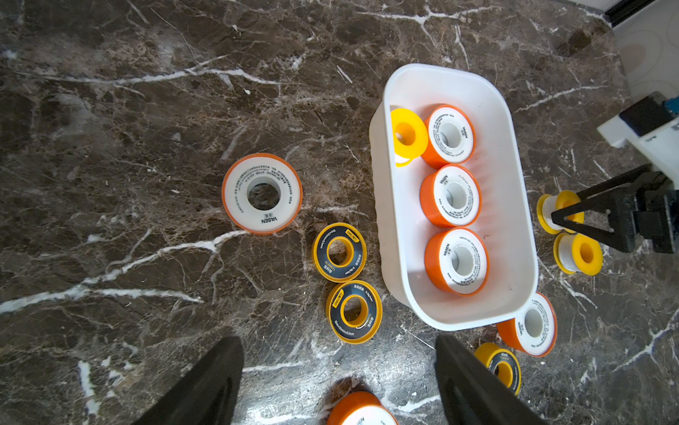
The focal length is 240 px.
- What distance along the pointing axis separates the jaws from the storage box at pixel (506, 228)?
1: 171 mm
2: 94 mm
- 1
- The gripper needs to line up with the storage box at pixel (506, 228); what side-to-side move does that take?
1: left: 193 mm
2: right: 193 mm
- 2
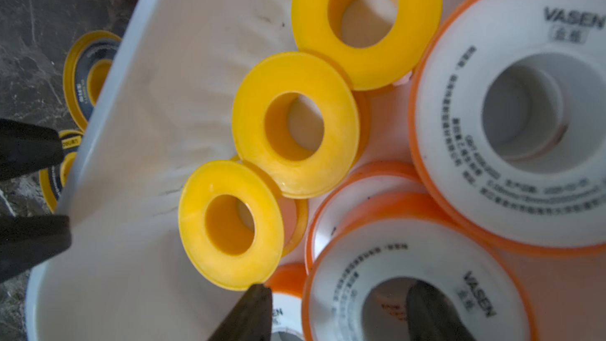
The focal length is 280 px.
- The gripper needs to line up with the orange spool at pixel (372, 266); what side-to-side move does that take?
- Right: 10 mm.
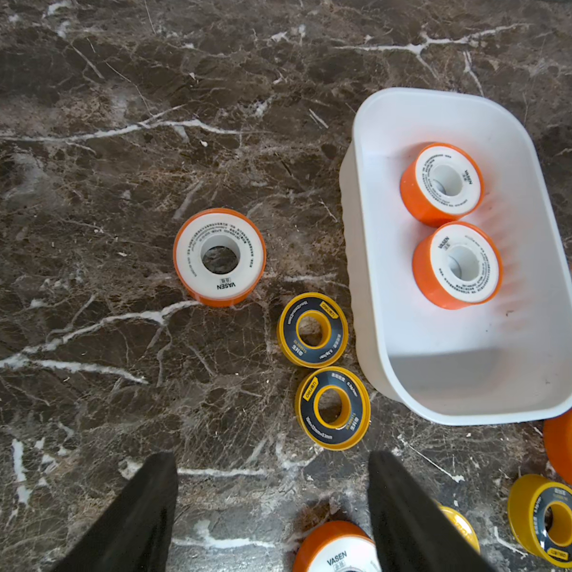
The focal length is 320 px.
- The gripper needs to line up with the lone orange spool at pixel (220, 256); what side-to-side move does that take?
1: left: 42 mm
2: right: 42 mm
- 1
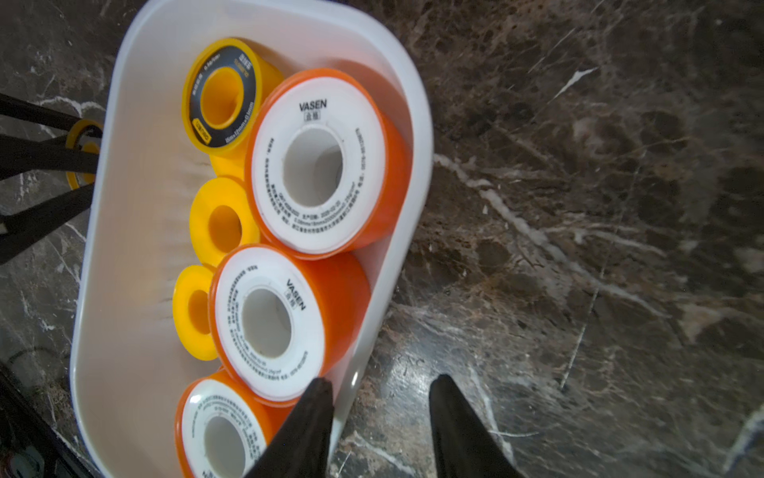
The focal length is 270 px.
- The gripper needs to line up with the orange spool at pixel (269, 323); what side-to-side move does that take?
1: left: 56 mm
2: right: 56 mm
- 1
